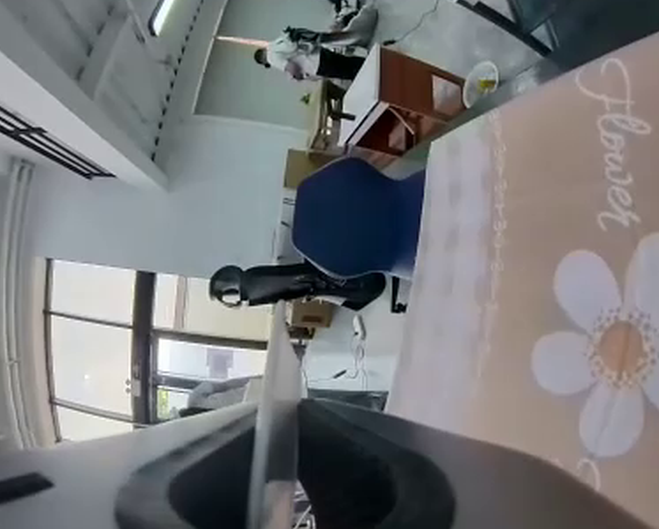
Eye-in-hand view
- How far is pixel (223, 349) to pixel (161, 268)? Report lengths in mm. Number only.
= 1521
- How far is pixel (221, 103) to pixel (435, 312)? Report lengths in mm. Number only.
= 4317
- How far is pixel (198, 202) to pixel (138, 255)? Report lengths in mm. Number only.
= 1136
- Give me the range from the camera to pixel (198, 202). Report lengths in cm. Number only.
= 336.3
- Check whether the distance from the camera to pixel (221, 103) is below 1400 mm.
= nope
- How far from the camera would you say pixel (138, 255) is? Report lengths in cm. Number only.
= 315.5
